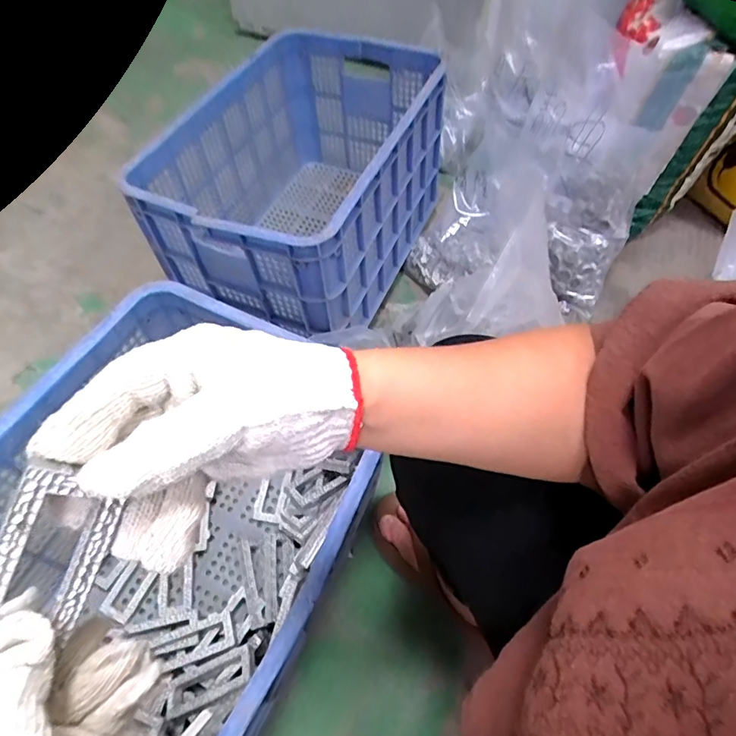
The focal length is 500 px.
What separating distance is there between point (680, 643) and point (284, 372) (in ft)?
0.624

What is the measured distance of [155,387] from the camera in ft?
0.761

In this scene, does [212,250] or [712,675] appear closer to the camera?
[712,675]

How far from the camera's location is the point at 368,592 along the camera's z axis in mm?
700

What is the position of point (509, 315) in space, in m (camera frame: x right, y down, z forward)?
(0.198, -0.074, 0.701)

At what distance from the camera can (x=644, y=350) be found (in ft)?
0.870

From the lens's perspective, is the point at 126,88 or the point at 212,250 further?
the point at 126,88

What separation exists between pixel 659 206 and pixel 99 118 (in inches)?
50.44

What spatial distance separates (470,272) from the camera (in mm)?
931

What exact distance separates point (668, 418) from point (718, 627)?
3.75 inches

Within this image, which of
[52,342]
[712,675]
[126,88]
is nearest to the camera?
[712,675]

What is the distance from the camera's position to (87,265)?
980mm

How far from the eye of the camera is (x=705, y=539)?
189 mm

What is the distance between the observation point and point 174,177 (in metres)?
0.789

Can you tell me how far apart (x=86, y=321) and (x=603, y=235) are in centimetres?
95.6

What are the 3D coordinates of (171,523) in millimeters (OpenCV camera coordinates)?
(-91, 73, 233)

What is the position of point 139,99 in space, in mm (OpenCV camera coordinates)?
(-558, -657, 1227)

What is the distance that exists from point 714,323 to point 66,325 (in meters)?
0.968

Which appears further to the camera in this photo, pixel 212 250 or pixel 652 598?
pixel 212 250

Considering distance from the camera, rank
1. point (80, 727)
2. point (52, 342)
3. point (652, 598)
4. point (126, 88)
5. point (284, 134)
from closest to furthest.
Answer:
1. point (652, 598)
2. point (80, 727)
3. point (52, 342)
4. point (284, 134)
5. point (126, 88)

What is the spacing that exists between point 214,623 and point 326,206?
2.599 feet

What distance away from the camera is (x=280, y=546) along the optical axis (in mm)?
712

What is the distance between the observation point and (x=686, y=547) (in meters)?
0.193
